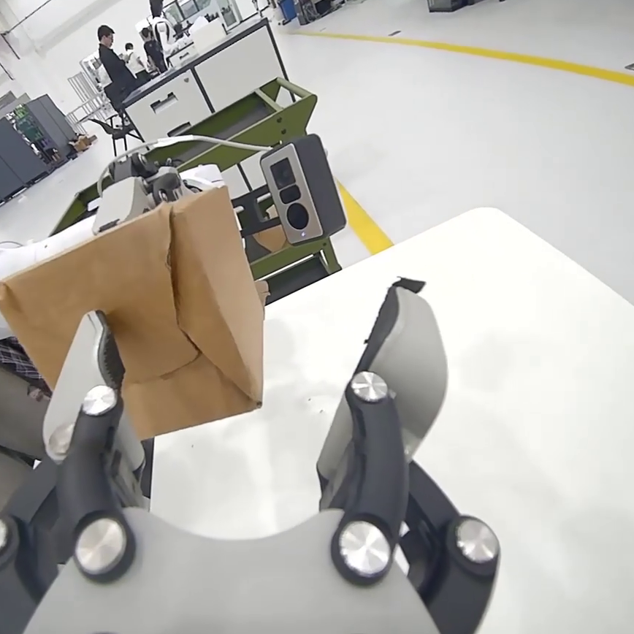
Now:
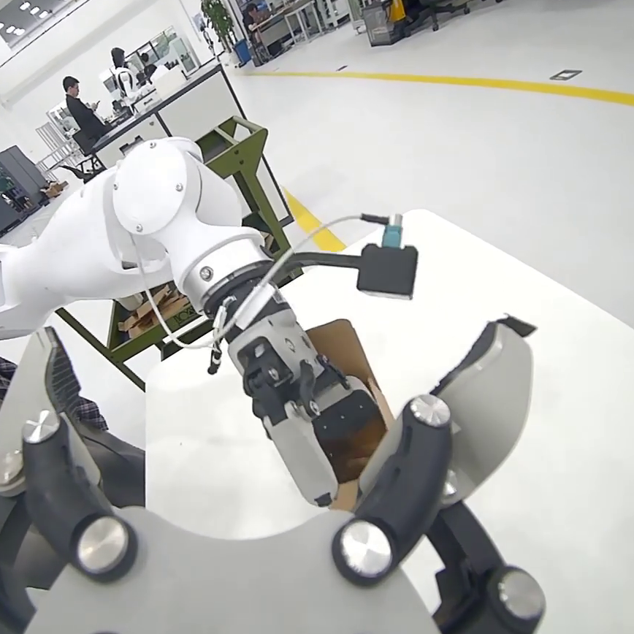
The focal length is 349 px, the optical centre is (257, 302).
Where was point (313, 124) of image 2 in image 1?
[358, 94]
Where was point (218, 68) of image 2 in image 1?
[262, 24]
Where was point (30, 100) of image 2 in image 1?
[64, 47]
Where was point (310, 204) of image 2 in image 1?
[347, 182]
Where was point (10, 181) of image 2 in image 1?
[39, 131]
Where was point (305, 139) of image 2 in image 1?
[348, 110]
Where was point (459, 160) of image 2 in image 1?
[518, 148]
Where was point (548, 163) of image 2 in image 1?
[618, 162]
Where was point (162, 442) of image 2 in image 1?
[172, 440]
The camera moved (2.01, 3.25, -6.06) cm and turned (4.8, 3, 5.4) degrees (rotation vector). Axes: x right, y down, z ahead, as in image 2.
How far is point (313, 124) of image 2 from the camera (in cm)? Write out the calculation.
In image 1: (358, 94)
Lens distortion: small
Without the rotation = (358, 94) rotated by (-4.8, -3, -5.4) degrees = (317, 127)
Disparity in x = 317 - 313 = 4 px, too small to triangulate
Estimated depth ≈ 230.7 cm
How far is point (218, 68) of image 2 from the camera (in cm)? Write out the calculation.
In image 1: (262, 24)
Lens distortion: too large to triangulate
Estimated depth ≈ 122.6 cm
